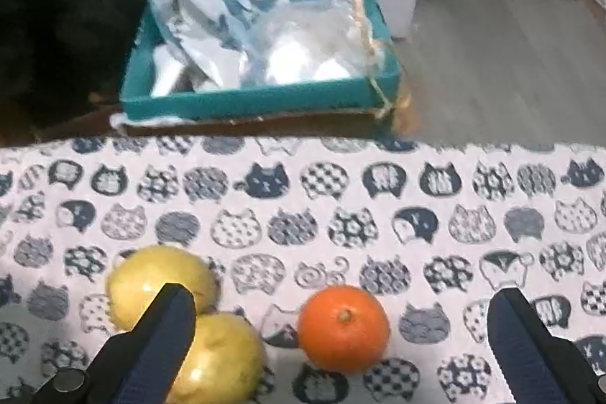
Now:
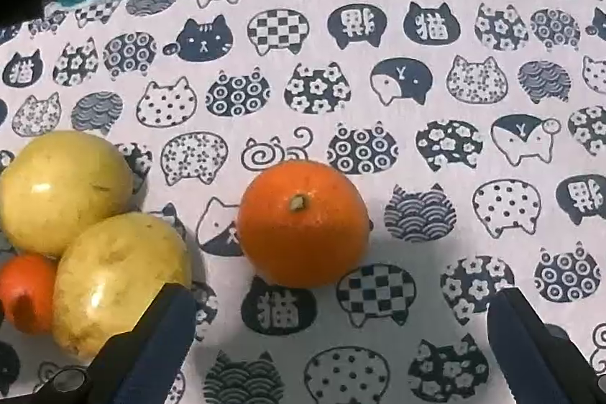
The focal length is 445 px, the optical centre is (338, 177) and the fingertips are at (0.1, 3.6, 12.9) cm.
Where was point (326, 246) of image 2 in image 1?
[363, 345]
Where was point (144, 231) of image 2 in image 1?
[234, 328]
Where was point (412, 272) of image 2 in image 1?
[418, 364]
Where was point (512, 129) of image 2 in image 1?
[495, 262]
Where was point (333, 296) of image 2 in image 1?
[360, 379]
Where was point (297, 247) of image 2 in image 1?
[342, 344]
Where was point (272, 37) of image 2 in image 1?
[319, 185]
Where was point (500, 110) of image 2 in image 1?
[488, 248]
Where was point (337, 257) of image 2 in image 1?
[369, 353]
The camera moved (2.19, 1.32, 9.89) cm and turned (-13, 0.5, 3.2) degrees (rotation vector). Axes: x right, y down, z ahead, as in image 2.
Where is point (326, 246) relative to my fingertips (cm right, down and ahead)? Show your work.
Match in image 1: (363, 345)
Lens distortion: small
Without the rotation = (363, 345) rotated by (13, -0.5, -3.2) degrees = (364, 236)
Disparity in x = 364 - 326 = 38 px
Pixels from centre = 364 - 338 = 26 px
Depth = (focal length * move right - pixels from centre * move ahead) / disparity = (445 * 2.19 - 26 * 9.89) / 38 = (974.55 - 257.14) / 38 = 717.41 / 38 = 18.9 cm
Right of the camera = (x - centre x) * depth / focal length = (326 - 338) * 18.9 / 445 = -0.5 cm
Down from the camera = (y - centre y) * depth / focal length = (246 - 177) * 18.9 / 445 = 2.9 cm
From the fingertips = (right, down, depth) - fingertips = (-0.5, 2.9, 18.9) - (0.1, 3.6, 12.9) = (-0.6, -0.7, 6.0) cm
If I closed now, would that point be between the fingertips? no
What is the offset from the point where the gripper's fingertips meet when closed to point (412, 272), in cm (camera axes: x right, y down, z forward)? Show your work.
Match in image 1: (418, 364)
Lens distortion: too large to triangulate
Depth: about 23.0 cm
Right of the camera = (x - centre x) * depth / focal length = (412 - 338) * 23.0 / 445 = 3.8 cm
Down from the camera = (y - centre y) * depth / focal length = (272 - 177) * 23.0 / 445 = 4.9 cm
From the fingertips = (right, down, depth) - fingertips = (3.8, 4.9, 23.0) - (0.1, 3.6, 12.9) = (3.7, 1.3, 10.1) cm
If I closed now, would that point be between the fingertips? no
